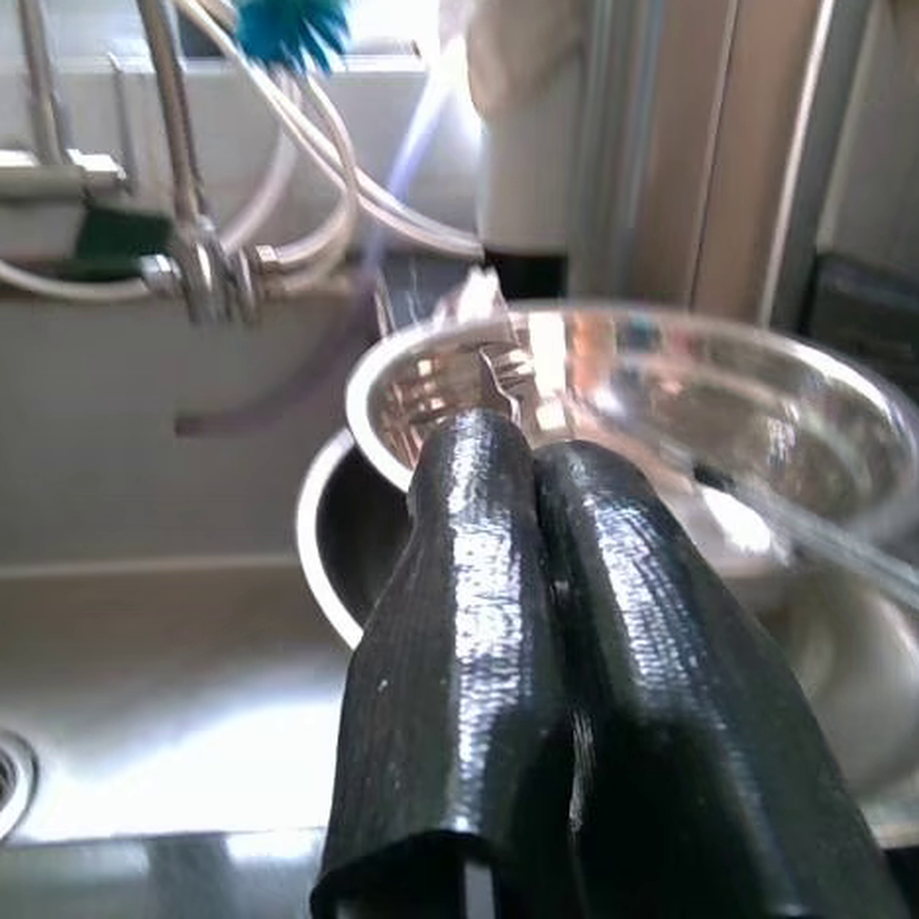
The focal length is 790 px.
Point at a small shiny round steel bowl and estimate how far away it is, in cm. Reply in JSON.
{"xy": [768, 407], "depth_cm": 23.9}
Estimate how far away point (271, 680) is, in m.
0.527
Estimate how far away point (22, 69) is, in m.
0.530
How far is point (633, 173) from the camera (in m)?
0.346
